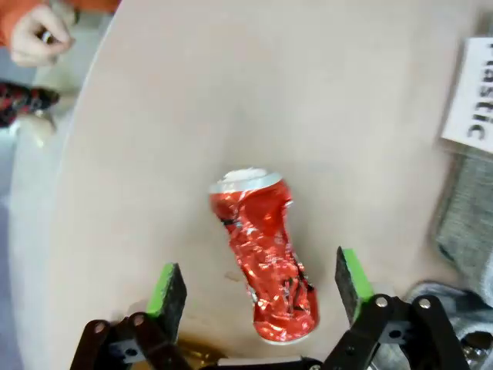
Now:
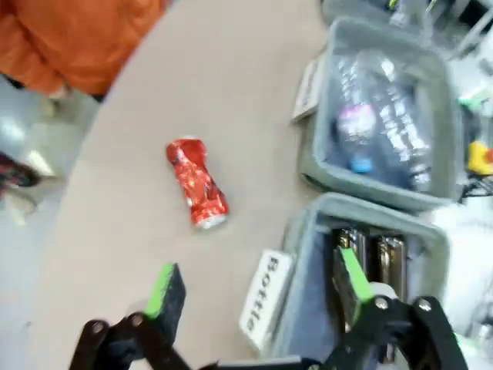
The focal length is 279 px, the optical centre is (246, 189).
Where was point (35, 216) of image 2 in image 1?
[54, 139]
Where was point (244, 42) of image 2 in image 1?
out of view
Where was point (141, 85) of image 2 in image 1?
[159, 23]
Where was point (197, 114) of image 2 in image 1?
[273, 96]
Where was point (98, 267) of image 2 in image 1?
hidden
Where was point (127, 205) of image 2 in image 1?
[144, 258]
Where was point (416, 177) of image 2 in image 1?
out of view
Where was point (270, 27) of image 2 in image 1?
out of view
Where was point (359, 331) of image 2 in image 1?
on the gripper
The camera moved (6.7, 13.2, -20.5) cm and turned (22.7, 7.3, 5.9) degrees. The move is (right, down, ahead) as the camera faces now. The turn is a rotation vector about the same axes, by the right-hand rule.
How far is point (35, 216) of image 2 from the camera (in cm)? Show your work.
In image 1: (54, 139)
Lens distortion: too large to triangulate
Depth by eye ≈ 120.9 cm
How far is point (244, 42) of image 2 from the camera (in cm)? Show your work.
In image 1: out of view, so can't triangulate
Depth by eye ≈ 47.2 cm
